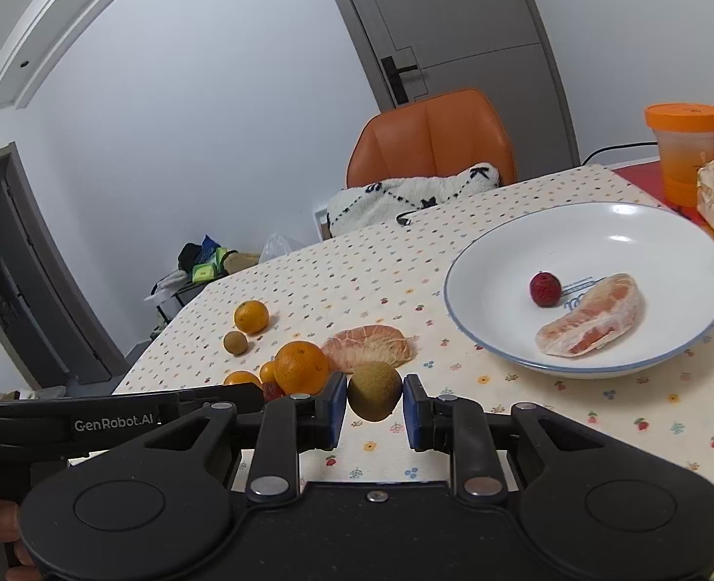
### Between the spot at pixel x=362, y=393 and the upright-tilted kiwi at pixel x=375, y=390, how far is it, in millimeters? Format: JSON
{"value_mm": 5}

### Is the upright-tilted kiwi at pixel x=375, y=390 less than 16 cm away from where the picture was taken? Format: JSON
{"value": true}

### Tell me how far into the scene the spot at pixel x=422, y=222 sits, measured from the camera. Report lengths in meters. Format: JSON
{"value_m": 0.472}

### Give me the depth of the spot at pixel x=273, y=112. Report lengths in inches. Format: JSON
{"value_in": 60.5}

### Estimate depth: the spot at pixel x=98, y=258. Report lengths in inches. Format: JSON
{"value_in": 82.2}

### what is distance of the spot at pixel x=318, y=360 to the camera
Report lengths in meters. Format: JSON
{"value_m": 0.246}

